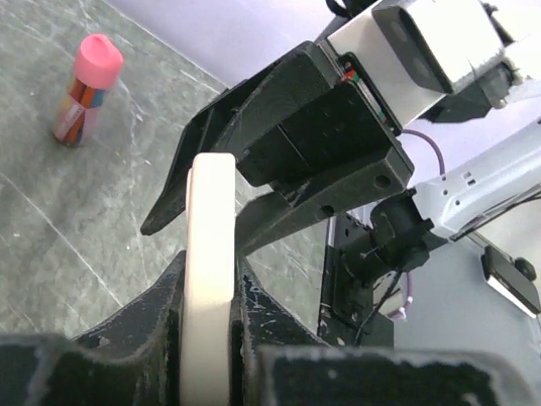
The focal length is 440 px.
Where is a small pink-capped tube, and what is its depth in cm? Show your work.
Location: (99, 62)
Edge pixels: (68, 84), (104, 96)
Span in the image = sqrt((104 - 68)^2 + (96 - 84)^2) = 38 px
Real span: about 3.6 cm
Depth = focal length * real span / span in the image = 440 * 3.6 / 38 = 41.7 cm
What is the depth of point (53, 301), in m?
0.386
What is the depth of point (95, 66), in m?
0.407
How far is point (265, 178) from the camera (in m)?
0.266
